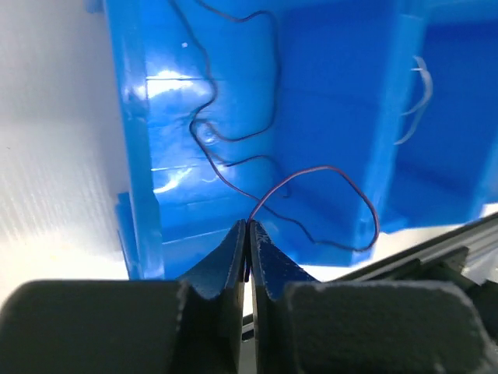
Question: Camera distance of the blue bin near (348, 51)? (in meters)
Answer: 0.190 m.

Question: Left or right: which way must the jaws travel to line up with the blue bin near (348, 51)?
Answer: Right.

